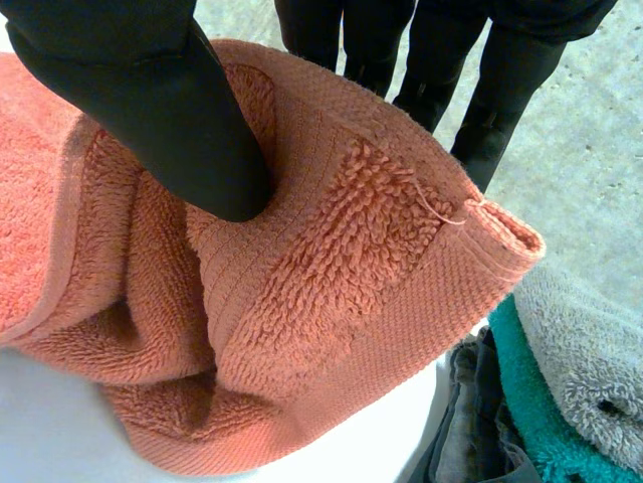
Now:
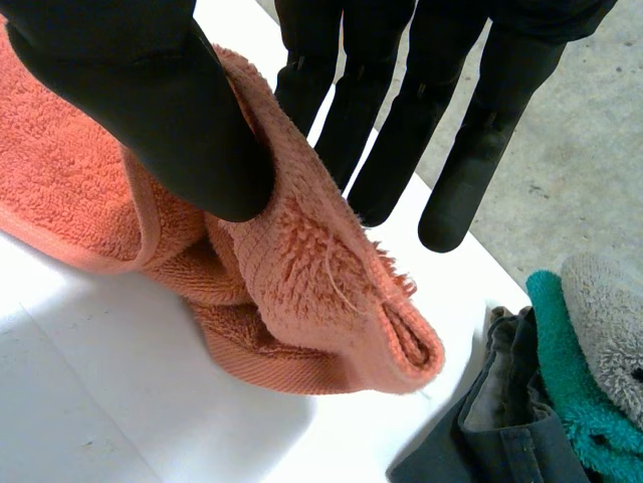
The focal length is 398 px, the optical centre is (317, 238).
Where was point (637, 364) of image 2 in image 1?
[602, 396]
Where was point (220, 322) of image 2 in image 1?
[143, 413]
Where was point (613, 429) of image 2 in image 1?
[587, 466]
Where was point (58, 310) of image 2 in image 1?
out of view
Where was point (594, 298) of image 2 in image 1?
[549, 320]
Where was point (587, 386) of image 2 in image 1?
[554, 420]
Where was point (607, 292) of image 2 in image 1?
[560, 312]
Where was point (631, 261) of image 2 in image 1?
[574, 264]
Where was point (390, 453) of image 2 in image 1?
out of view
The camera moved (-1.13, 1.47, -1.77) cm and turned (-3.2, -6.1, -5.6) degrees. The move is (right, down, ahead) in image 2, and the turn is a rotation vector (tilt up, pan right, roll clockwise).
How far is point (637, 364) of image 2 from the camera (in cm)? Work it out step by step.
Match in image 1: (602, 396)
Lens distortion: small
Corrected for the turn = (602, 396) rotated by (3.2, 6.1, 5.6) degrees = (646, 414)
Shift in y = 414 − 364 = 50 px
Pixels from centre = 414 − 238 = 176 px
Depth = (focal length × move down − pixels from centre × move ahead) ÷ shift = (398 × 1.47 − 176 × (-1.77)) ÷ 50 = (585.06 − (-311.52)) ÷ 50 = 896.58 ÷ 50 = 17.9 cm
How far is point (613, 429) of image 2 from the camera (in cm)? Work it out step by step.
Match in image 1: (587, 466)
Lens distortion: small
Corrected for the turn = (587, 466) rotated by (3.2, 6.1, 5.6) degrees = (619, 482)
Shift in y = 482 − 429 = 53 px
Pixels from centre = 482 − 238 = 244 px
Depth = (focal length × move down − pixels from centre × move ahead) ÷ shift = (398 × 1.47 − 244 × (-1.77)) ÷ 53 = (585.06 − (-431.88)) ÷ 53 = 1016.94 ÷ 53 = 19.2 cm
